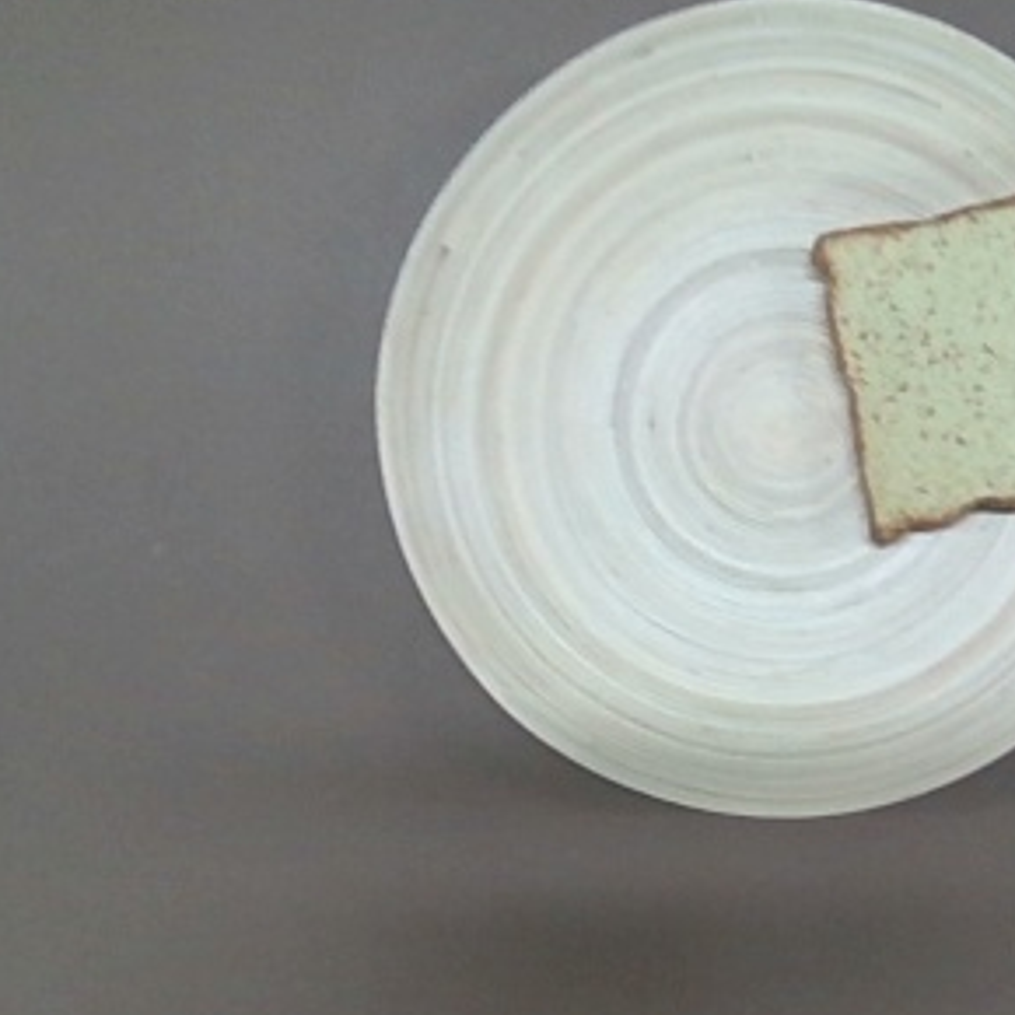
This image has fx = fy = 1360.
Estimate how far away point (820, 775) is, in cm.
52.7
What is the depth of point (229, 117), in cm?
51.9
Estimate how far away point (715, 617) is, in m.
0.532
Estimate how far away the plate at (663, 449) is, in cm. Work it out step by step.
Real span ≈ 30.9 cm
Opposite edges: (686, 12), (853, 813)
Span in the image = √((853 - 686)² + (813 - 12)²) = 818 px
Distance from the camera = focal length × real span / span in the image = 1360 × 30.9 / 818 = 51.4 cm
